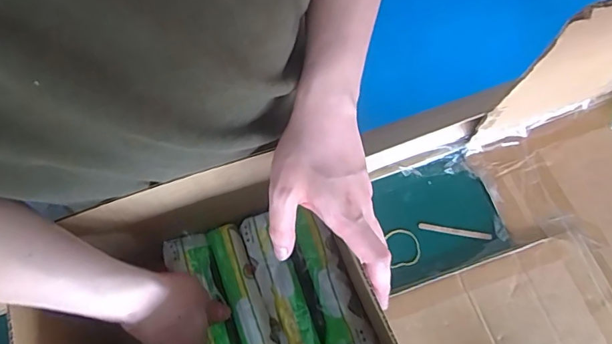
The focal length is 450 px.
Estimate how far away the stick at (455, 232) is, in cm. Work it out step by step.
Edges: (417, 225), (492, 237)
Physical size ≈ 8.9 cm
Size in the image = √((492 − 417)² + (237 − 225)²) = 76 px
Distance = focal length × physical size ÷ size in the image = 450 × 8.9 ÷ 76 = 52.7 cm
